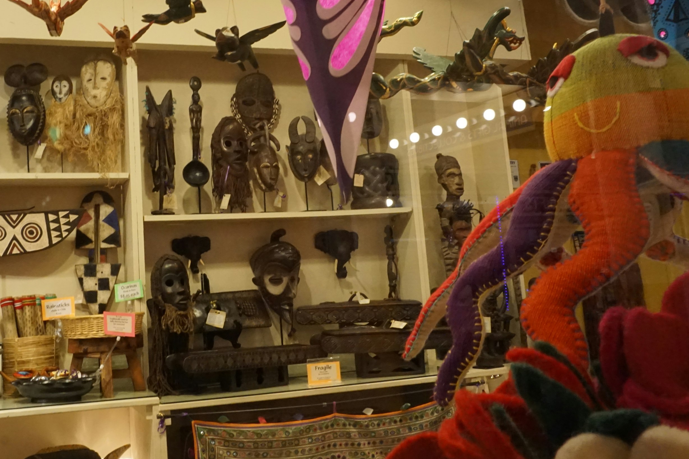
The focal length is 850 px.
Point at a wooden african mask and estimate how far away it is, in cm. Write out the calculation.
Location: (277, 274)
Opposite edges: (273, 232), (288, 326)
Size in the image = √((288 - 273)² + (326 - 232)²) = 95 px
True size ≈ 32.7 cm
Distance = focal length × true size / size in the image = 850 × 32.7 / 95 = 292.6 cm
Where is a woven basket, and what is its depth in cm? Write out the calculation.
Location: (93, 326)
Opposite edges: (63, 329), (144, 319)
Size in the image = √((144 - 63)² + (329 - 319)²) = 82 px
True size ≈ 25.3 cm
Distance = focal length × true size / size in the image = 850 × 25.3 / 82 = 262.3 cm
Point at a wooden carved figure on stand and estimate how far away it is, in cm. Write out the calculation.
Location: (195, 165)
Opposite edges: (194, 75), (197, 211)
Size in the image = √((197 - 194)² + (211 - 75)²) = 136 px
True size ≈ 48.5 cm
Distance = focal length × true size / size in the image = 850 × 48.5 / 136 = 303.1 cm
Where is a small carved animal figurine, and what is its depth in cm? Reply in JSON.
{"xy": [53, 10], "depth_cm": 244.6}
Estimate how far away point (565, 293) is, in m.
0.943
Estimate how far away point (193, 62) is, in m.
3.141
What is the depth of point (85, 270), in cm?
291.6
